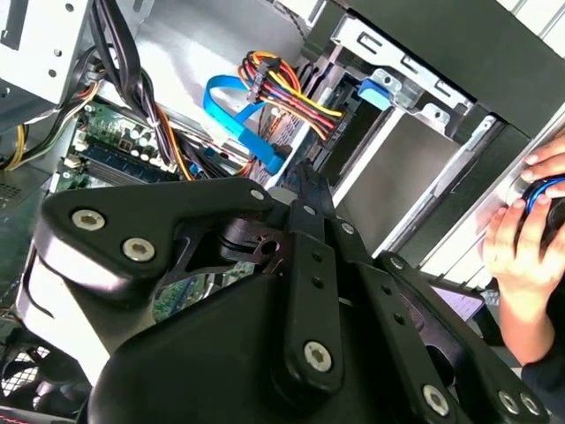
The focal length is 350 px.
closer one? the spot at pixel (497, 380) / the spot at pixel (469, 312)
the spot at pixel (497, 380)

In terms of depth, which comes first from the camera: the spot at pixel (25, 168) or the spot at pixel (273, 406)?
the spot at pixel (273, 406)

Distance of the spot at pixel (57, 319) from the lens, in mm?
74mm

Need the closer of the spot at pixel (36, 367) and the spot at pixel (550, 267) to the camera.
the spot at pixel (36, 367)

